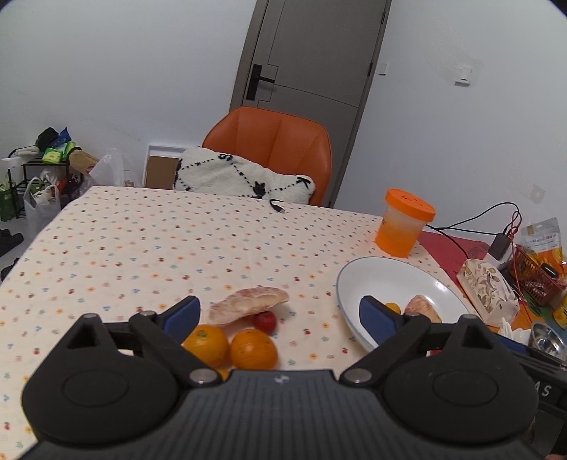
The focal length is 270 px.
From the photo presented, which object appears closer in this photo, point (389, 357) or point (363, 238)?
point (389, 357)

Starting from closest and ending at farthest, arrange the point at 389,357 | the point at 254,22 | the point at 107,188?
the point at 389,357 → the point at 107,188 → the point at 254,22

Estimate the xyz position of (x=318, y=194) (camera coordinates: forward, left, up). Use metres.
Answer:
(0.865, -0.125, 0.141)

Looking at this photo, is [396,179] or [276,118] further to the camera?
[396,179]

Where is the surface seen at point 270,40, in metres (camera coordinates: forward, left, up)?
(1.260, 0.064, 1.175)

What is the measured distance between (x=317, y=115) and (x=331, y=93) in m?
0.18

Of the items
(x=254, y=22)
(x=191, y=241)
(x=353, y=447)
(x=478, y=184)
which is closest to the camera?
(x=353, y=447)

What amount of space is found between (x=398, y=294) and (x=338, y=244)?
143 mm

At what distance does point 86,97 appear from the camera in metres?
1.16

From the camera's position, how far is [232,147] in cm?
89.9

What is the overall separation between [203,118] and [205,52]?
431mm

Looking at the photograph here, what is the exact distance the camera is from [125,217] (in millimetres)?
363

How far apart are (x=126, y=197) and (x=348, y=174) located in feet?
5.24

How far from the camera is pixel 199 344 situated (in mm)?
189

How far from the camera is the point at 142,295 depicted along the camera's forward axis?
248mm

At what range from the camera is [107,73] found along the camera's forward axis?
1.12 meters

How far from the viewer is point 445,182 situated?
0.97m

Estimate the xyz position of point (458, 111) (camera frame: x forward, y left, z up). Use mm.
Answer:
(859, -770, 545)

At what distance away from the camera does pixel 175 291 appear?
26.8 cm

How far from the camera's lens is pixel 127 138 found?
1386 millimetres

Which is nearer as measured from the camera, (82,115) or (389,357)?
(389,357)

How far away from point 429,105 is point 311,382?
4.535ft

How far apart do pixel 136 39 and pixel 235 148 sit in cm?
113.0
